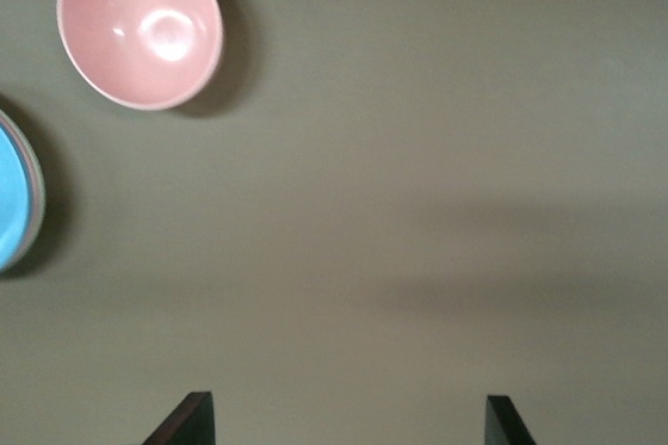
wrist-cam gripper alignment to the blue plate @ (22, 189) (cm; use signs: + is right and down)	-32.9, -7.4
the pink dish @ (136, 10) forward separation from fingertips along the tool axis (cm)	28.8
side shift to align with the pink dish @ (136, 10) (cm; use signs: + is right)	-21.5
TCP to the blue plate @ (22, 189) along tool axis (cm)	28.1
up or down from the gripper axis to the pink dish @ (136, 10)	up
